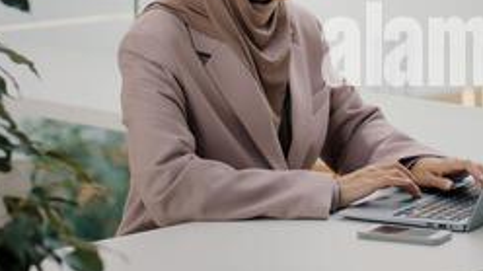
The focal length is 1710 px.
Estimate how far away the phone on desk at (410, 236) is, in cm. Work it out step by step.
Opposite edges: (359, 231), (449, 240)
Real size: about 12.2 cm
Size in the image = sqrt((449 - 359)^2 + (240 - 231)^2) = 90 px
Depth = focal length * real size / size in the image = 1710 * 12.2 / 90 = 231.8 cm
